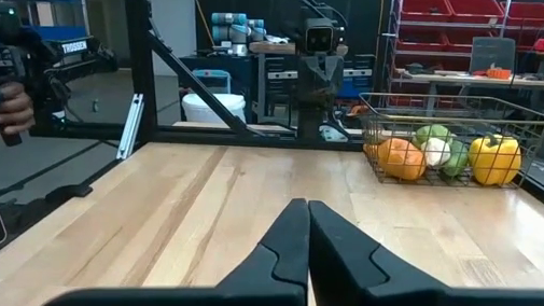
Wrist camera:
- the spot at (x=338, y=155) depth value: 730 mm.
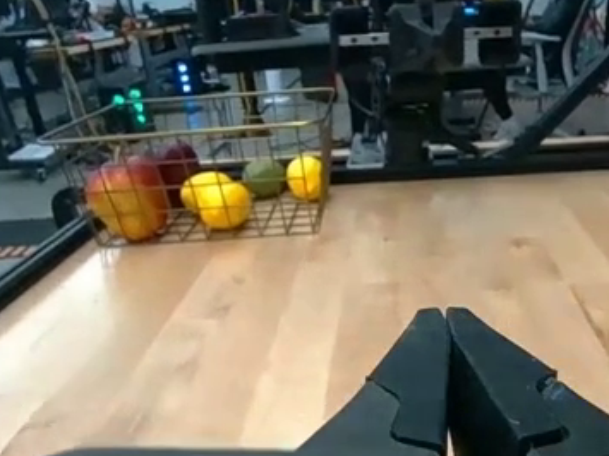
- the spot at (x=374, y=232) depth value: 586 mm.
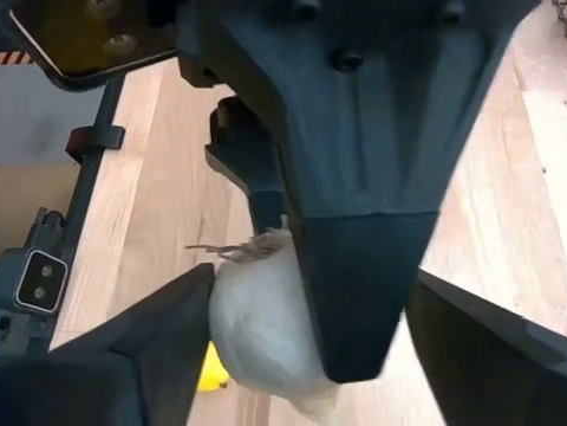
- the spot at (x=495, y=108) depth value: 374 mm.
